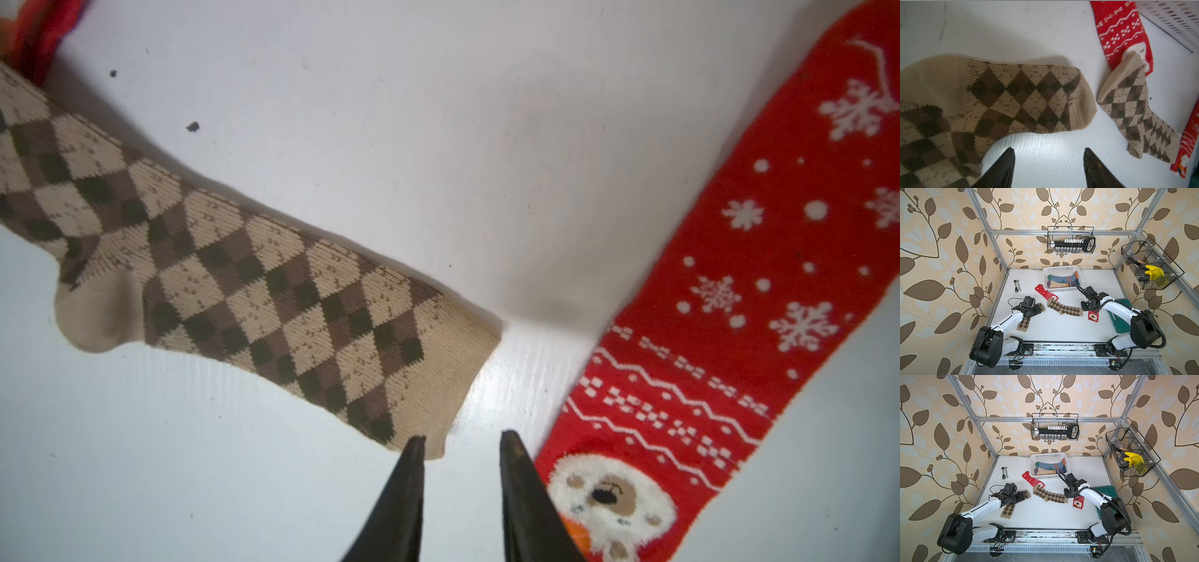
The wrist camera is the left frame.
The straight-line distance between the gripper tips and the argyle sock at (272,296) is 4.5 in.
